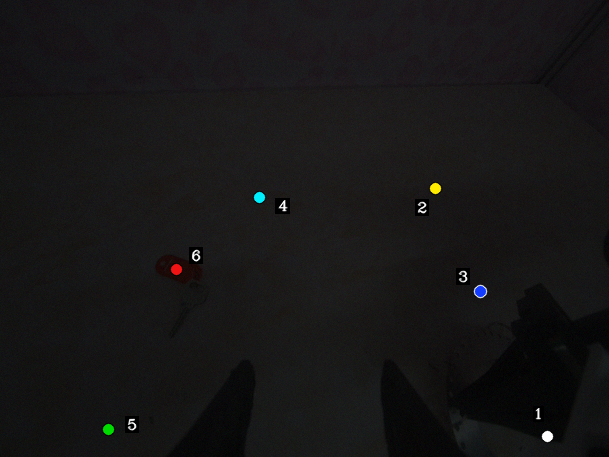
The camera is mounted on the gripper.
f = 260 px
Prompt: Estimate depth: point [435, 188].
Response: Roughly 38.6 centimeters

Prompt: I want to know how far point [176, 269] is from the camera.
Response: Roughly 27.3 centimeters

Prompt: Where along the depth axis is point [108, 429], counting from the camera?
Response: Roughly 20.6 centimeters

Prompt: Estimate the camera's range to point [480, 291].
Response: Roughly 30.4 centimeters

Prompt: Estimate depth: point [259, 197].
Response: Roughly 33.8 centimeters

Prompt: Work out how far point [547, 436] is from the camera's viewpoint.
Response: Roughly 15.6 centimeters

